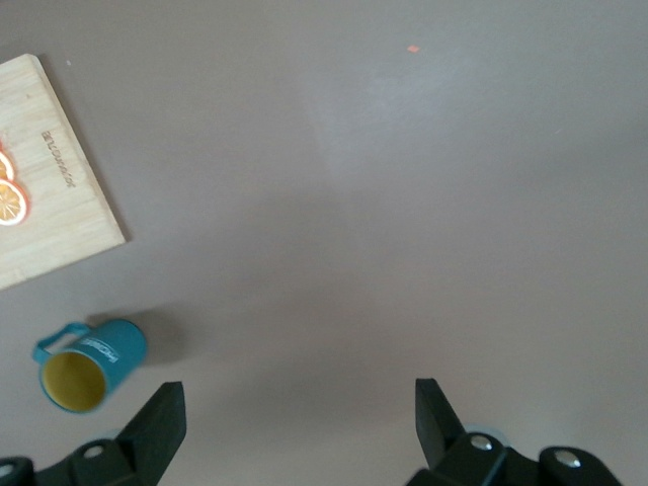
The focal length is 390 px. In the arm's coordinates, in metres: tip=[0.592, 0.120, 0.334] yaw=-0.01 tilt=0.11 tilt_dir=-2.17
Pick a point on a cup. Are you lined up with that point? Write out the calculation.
Cup: pixel (79, 375)
Going straight down, the gripper lands at: (331, 237)
Offset right in the picture ≈ -0.309 m
Offset up in the picture ≈ -0.162 m
Picture right, in the arm's axes = (cos(yaw), sin(yaw)) = (cos(-0.01), sin(-0.01)) = (1.000, -0.010)
Picture up, in the arm's axes = (-sin(yaw), cos(yaw)) = (0.010, 1.000)
Move = offset right * picture right + offset up * picture up = -0.309 * (1.000, -0.010) + (-0.162) * (0.010, 1.000) = (-0.311, -0.159) m
New position = tip + move = (0.592, 0.120) + (-0.311, -0.159) = (0.281, -0.039) m
Length of the move = sqrt((-0.311)^2 + (-0.159)^2) = 0.349 m
Lined up (within 0.02 m)? 0.349 >= 0.02, so no
